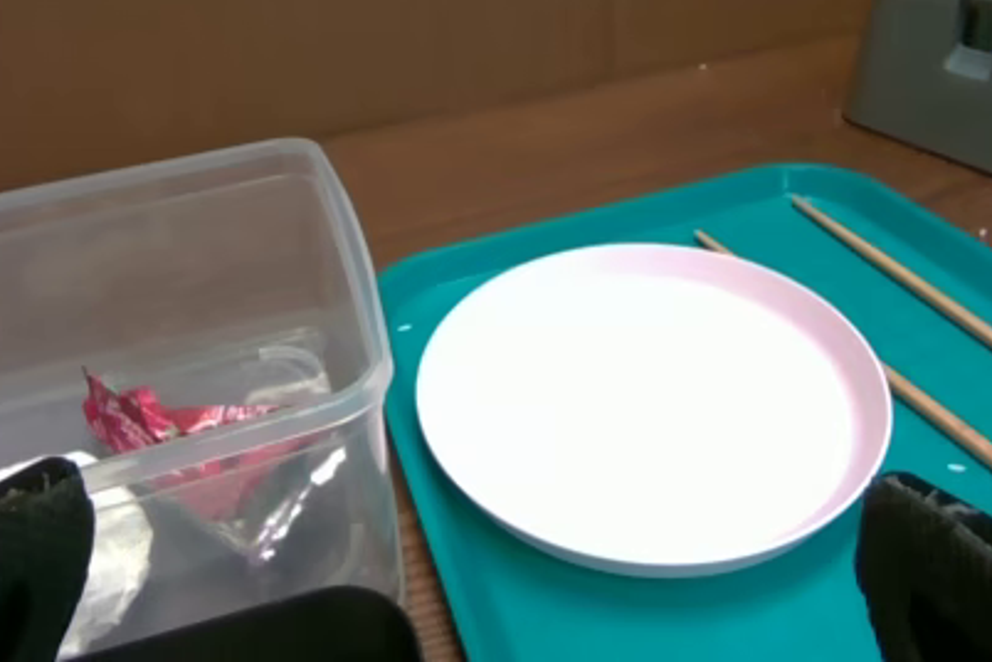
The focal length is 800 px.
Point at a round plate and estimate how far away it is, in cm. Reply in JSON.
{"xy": [655, 406], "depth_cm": 33.5}
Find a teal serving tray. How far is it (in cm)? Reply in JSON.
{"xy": [539, 608], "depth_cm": 26.7}
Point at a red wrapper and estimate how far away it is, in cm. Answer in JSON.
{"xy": [134, 423], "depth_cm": 34.1}
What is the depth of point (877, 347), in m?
0.36
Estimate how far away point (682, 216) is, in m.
0.46
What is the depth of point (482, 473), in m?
0.31
